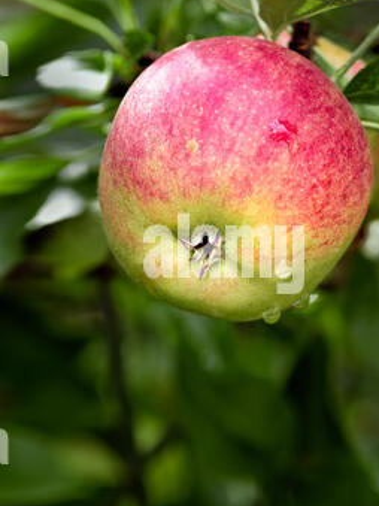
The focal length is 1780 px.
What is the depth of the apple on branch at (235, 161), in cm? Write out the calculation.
Opposite edges: (239, 37), (239, 322)
Real size ≈ 7.2 cm
Apparent size = 322 - 37 = 285 px
Depth = focal length · real size / apparent size = 1780 · 7.2 / 285 = 45.0 cm
